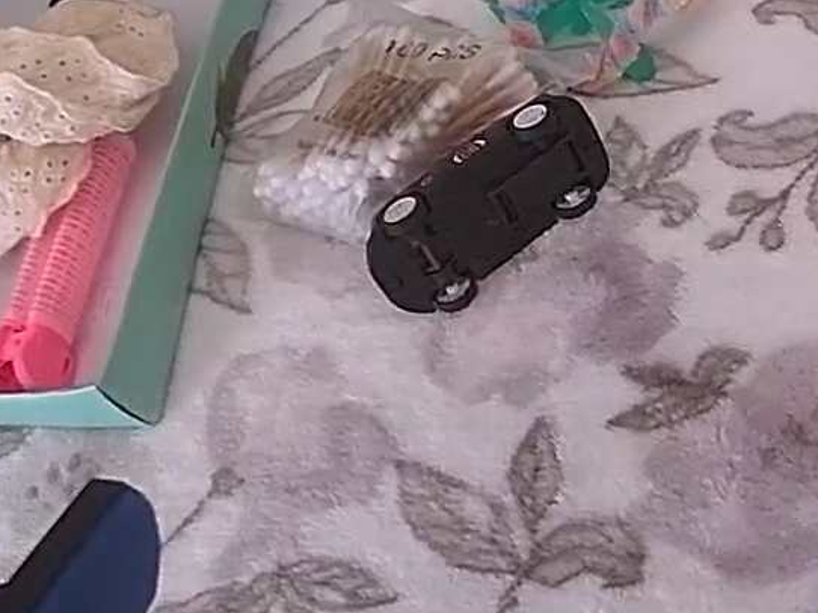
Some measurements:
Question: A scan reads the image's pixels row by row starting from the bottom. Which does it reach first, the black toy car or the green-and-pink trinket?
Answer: the black toy car

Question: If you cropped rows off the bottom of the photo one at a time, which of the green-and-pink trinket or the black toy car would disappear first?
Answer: the black toy car

